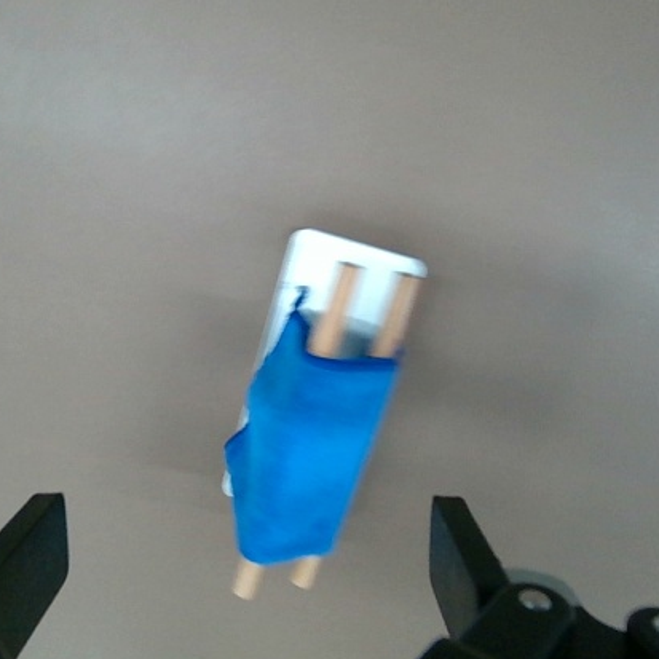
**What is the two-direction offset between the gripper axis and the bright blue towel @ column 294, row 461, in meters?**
Right by 0.014 metres and down by 0.062 metres.

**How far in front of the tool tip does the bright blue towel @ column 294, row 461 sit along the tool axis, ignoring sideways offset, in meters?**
0.229 metres.

